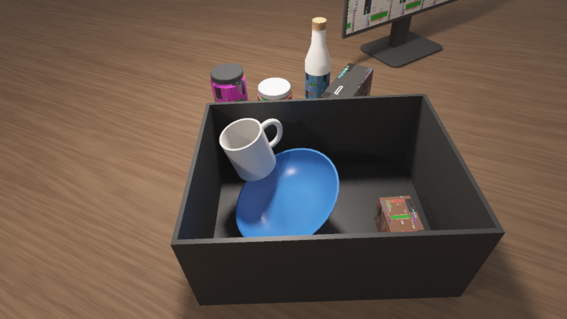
### Of the mug near column 254, row 154 and the bottle near column 317, row 61, which lies nearer to the camera?
The nearer one is the mug.

### Tell me how far into the scene the bowl near column 289, row 196 sits, measured from the camera.
Maybe 0.614 metres.

### The surface at column 62, row 74 — depth?
1.082 metres, roughly.

### Depth estimate for the monitor near column 398, row 42, please.
That's 1.098 metres.

### Which object lies further away from the lens, the surface at column 532, row 7 or the surface at column 9, row 206?
The farther one is the surface at column 532, row 7.

### I need to know: is the surface at column 386, row 193 nearer the camera than the surface at column 132, row 72 is?
yes

### Please determine how far apart the surface at column 532, row 7 and the mug near column 254, row 154 are.
The distance is about 1.379 metres.

### what's the real distance the monitor near column 398, row 42 to the bowl near column 289, row 196
Estimated: 0.745 metres.

